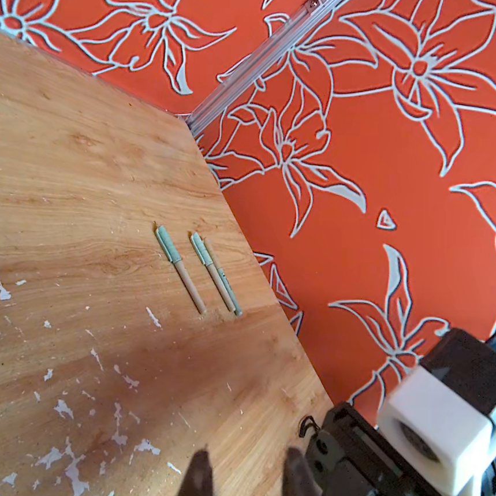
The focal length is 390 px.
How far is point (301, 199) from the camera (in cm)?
87.0
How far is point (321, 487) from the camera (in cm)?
22.3
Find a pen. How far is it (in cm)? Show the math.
Pixel: (163, 234)
Endpoints: (157, 227), (204, 311)
Size in pixels = sqrt((204 - 157)**2 + (311 - 227)**2) = 96 px
True size ~ 13.5 cm
Depth = focal length * true size / size in pixels = 390 * 13.5 / 96 = 54.8 cm
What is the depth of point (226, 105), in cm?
93.7
